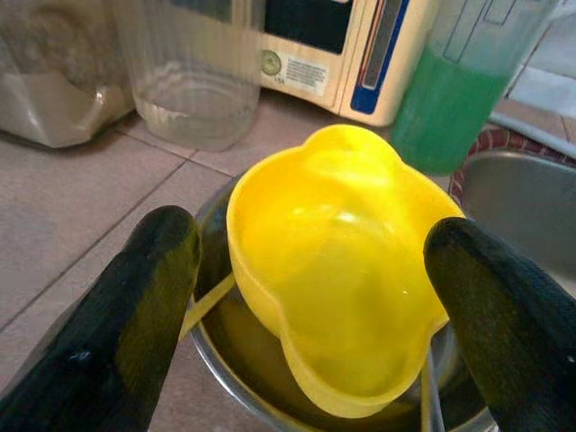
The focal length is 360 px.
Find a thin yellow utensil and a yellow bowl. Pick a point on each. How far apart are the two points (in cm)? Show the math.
Thin yellow utensil: at (193, 317), depth ~ 14.4 cm
Yellow bowl: at (330, 218), depth ~ 20.7 cm
Difference in the image plane ~ 7.3 cm
Depth difference = 20.7 - 14.4 = 6.3 cm
Total distance = sqrt(difference in the image plane**2 + depth difference**2) = sqrt(7.3**2 + 6.3**2) = 9.6 cm
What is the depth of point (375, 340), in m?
0.162
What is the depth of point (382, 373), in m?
0.139
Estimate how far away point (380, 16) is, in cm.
22.3
